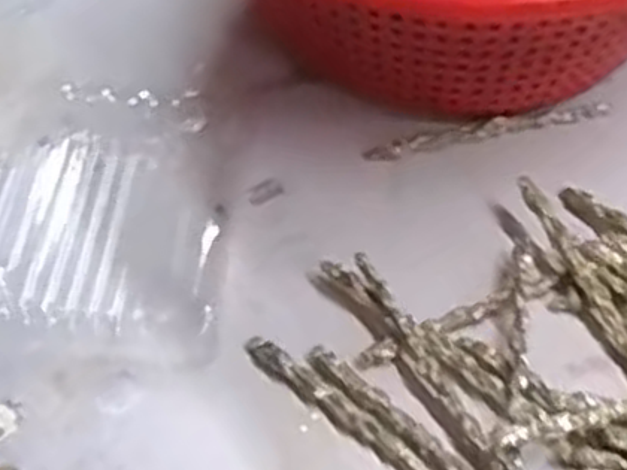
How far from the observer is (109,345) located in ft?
1.823

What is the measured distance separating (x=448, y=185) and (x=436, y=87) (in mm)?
58

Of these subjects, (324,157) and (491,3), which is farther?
(324,157)

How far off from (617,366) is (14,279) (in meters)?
0.331

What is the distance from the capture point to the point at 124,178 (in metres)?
0.630

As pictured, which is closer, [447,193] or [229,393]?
[229,393]

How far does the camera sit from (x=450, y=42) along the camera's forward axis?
22.62 inches

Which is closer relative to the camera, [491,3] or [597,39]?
[491,3]

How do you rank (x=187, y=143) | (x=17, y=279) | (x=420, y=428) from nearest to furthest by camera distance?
(x=420, y=428), (x=17, y=279), (x=187, y=143)

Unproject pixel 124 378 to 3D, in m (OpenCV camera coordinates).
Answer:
(-0.099, 0.075, 0.547)

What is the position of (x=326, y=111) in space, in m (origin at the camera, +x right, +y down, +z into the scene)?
(0.008, -0.077, 0.661)

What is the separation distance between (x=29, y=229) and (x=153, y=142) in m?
0.094

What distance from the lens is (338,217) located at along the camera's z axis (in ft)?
2.019

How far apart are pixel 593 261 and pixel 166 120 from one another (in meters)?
0.267

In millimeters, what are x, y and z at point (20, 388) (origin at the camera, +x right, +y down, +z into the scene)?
(-153, 80, 543)

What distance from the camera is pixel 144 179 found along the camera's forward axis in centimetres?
62.8

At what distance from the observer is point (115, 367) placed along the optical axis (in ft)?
1.805

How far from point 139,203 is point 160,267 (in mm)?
51

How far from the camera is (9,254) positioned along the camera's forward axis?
587 mm

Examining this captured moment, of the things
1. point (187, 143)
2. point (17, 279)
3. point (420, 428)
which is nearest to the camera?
point (420, 428)

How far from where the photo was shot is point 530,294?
1.876 feet

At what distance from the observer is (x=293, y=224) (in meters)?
0.612

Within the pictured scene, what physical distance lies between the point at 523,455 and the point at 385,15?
0.239 m
